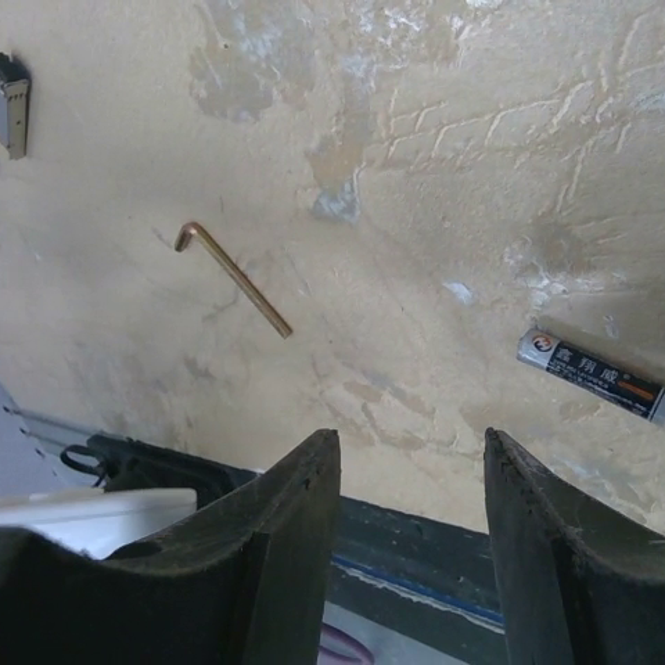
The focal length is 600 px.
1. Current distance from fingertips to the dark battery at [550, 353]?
4.8 centimetres.
